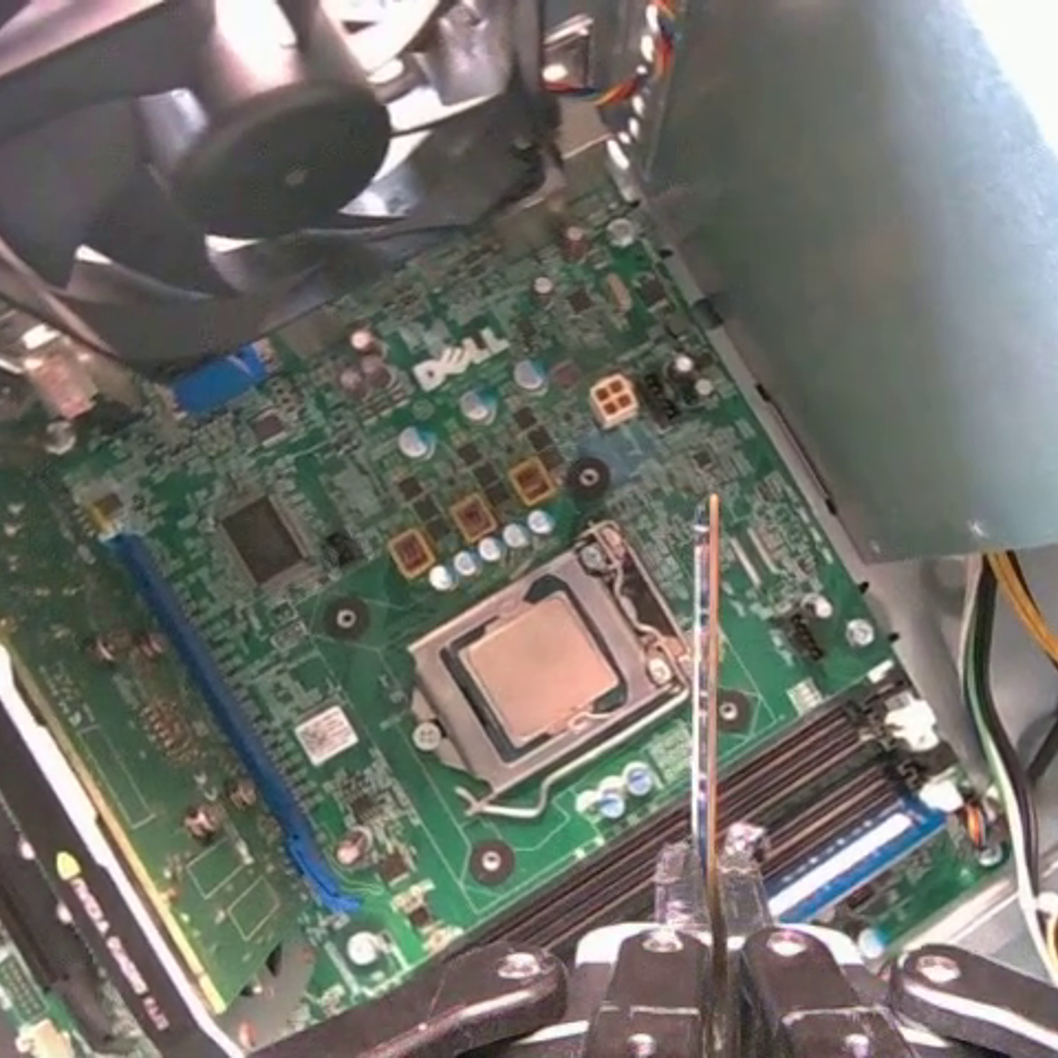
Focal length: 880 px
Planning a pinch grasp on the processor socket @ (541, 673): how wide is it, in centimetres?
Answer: about 4.7 centimetres
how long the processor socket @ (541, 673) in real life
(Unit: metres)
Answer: about 0.068 metres
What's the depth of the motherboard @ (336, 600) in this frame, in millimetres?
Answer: about 232 millimetres
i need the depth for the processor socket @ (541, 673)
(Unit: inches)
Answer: about 9.1 inches
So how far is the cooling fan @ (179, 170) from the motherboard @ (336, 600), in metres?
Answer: about 0.126 metres
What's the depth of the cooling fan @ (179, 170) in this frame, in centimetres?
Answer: about 13.0 centimetres
